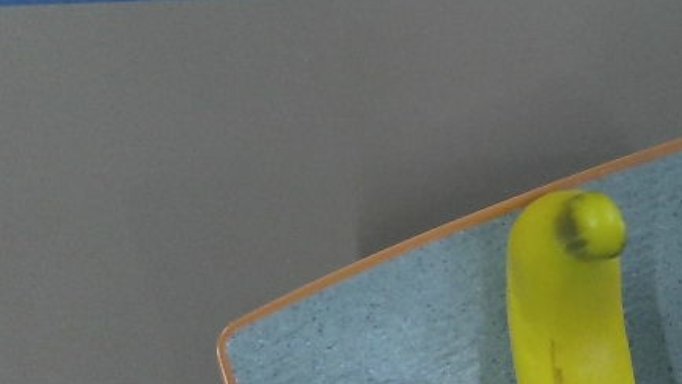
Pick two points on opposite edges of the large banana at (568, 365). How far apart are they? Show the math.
Actual span ≈ 3.6 cm
Edges: (517, 373), (629, 356)
Span in the image = √((629 - 517)² + (373 - 356)²) = 113 px
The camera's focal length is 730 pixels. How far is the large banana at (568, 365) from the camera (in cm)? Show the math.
Distance from the camera = focal length × actual span / span in the image = 730 × 3.6 / 113 = 23.3 cm
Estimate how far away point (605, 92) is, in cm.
32.6
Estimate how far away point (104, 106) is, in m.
0.309
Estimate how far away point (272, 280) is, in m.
0.304
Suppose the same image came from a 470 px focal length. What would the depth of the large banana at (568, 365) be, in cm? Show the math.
Distance from the camera = focal length × actual span / span in the image = 470 × 3.6 / 113 = 15.0 cm
